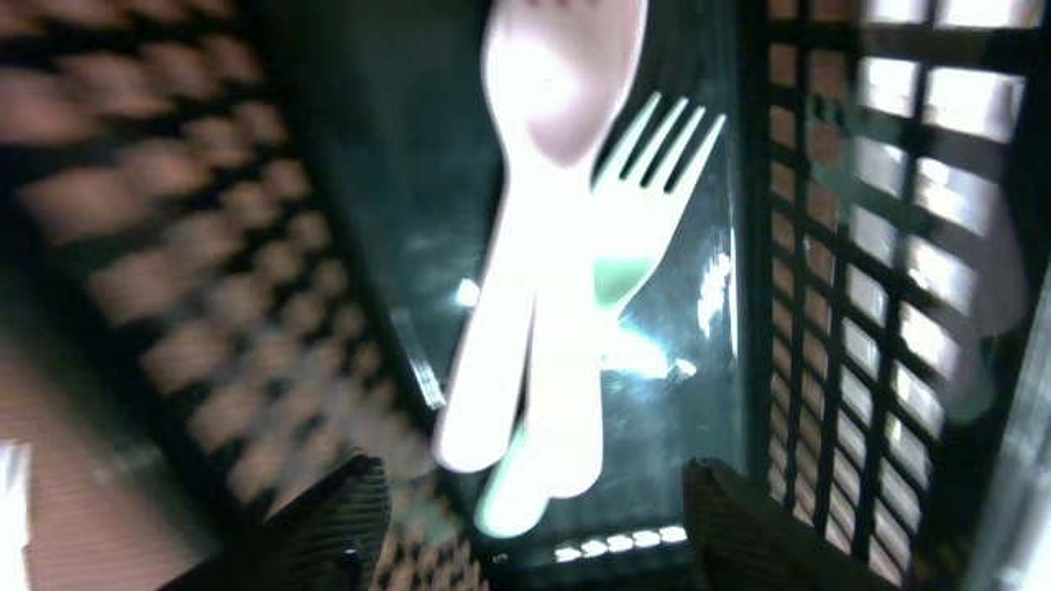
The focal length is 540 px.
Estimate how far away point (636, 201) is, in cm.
13.9
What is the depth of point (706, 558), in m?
0.086
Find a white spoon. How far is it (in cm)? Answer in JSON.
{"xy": [564, 43], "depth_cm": 11.5}
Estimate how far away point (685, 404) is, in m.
0.179
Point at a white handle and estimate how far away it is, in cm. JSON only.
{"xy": [477, 419], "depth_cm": 16.8}
